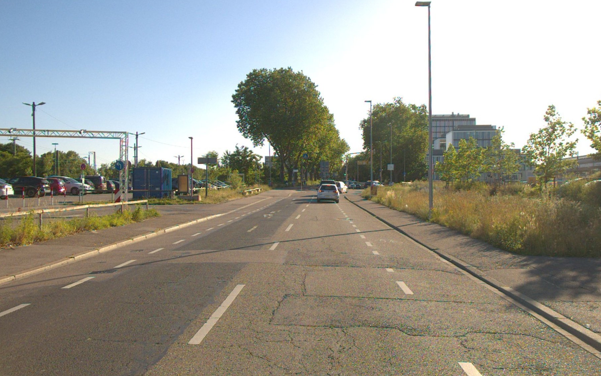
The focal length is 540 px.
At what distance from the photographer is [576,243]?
37.3 feet

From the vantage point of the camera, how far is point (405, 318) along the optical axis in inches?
240

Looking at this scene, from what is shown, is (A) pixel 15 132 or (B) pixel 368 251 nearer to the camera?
(B) pixel 368 251

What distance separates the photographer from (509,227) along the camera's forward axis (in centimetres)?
1366

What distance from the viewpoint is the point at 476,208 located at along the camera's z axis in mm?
16700

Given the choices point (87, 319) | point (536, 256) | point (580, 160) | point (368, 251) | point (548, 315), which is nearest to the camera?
point (87, 319)

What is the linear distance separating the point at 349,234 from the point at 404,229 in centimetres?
298

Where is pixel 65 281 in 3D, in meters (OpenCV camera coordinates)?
(-3.72, 1.41, 8.58)

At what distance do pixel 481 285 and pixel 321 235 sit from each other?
274 inches

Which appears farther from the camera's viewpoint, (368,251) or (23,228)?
(23,228)

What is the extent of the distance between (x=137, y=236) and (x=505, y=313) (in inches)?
457

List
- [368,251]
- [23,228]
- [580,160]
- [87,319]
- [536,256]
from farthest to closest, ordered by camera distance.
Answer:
[580,160], [23,228], [368,251], [536,256], [87,319]

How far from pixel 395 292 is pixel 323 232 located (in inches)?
326

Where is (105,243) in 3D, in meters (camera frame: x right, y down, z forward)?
(-4.82, 1.32, 13.42)

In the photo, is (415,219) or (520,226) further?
(415,219)

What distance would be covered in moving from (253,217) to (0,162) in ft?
208

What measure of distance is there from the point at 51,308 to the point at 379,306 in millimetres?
4022

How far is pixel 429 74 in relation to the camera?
22145mm

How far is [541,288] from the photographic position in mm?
7877

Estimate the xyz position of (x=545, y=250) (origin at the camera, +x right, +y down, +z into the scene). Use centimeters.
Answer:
(531, 130, 1158)

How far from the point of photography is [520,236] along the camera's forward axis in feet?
41.6

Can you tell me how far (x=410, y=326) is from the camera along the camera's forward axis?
5820 millimetres

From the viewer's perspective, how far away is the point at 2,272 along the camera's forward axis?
950 cm
